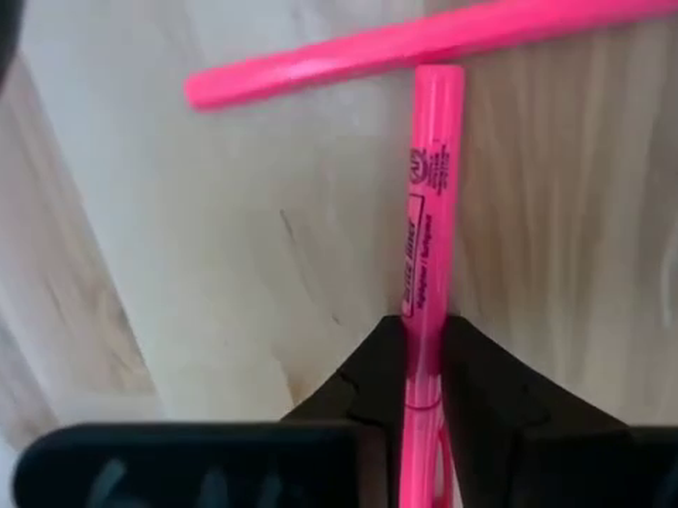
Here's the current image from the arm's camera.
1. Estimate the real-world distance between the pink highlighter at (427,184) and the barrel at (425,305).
Somewhere around 25 millimetres.
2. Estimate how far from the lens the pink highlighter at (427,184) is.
Maybe 85 millimetres.
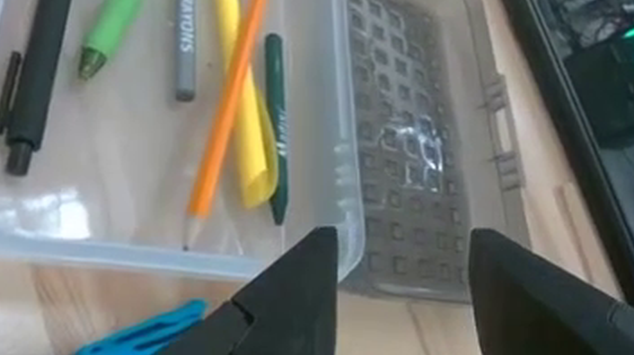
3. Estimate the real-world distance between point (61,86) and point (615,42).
Somewhere around 2865 millimetres.
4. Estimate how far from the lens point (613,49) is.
Maybe 2597 millimetres.
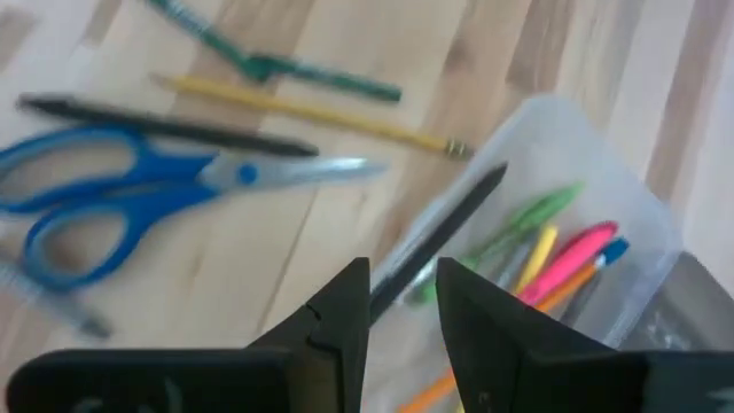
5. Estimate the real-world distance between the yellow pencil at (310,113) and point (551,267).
Somewhere around 175 millimetres.
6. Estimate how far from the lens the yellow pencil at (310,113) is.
Maybe 216 millimetres.
